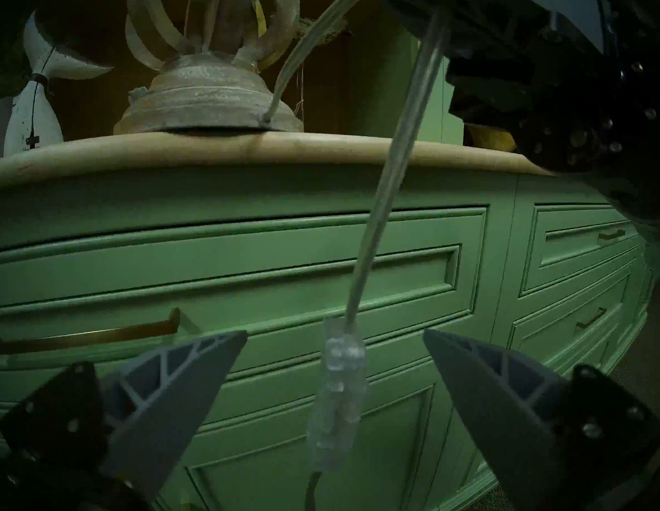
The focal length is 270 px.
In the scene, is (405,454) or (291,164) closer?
(291,164)

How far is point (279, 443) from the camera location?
0.261m

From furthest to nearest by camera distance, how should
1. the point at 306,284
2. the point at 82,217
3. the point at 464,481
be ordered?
the point at 464,481 → the point at 306,284 → the point at 82,217

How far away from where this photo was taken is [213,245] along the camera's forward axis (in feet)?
0.629

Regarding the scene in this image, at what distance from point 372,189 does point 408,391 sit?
24.9 centimetres

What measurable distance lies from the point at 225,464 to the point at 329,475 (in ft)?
0.472

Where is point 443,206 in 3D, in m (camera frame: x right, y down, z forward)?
(0.114, -0.049, 0.267)

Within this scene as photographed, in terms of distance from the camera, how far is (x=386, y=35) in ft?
1.330

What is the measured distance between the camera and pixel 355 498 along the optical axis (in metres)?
0.355

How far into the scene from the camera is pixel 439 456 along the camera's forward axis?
0.408 meters

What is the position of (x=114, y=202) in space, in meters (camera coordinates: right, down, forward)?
(-0.138, -0.035, 0.158)

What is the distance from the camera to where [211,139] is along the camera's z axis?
153mm

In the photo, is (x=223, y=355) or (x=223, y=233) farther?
(x=223, y=233)

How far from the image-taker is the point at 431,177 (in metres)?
0.250

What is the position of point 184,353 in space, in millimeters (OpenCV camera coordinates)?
(-48, 32, 85)

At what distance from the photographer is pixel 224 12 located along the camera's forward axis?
142 mm

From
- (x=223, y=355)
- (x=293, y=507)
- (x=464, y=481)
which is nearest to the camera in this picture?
(x=223, y=355)

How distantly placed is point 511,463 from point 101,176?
236mm

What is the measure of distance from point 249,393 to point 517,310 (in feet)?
1.273

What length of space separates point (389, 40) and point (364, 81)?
0.089 meters

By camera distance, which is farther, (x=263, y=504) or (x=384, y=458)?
(x=384, y=458)

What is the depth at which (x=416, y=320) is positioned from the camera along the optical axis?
11.53 inches

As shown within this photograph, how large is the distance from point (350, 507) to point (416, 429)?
16.9 cm
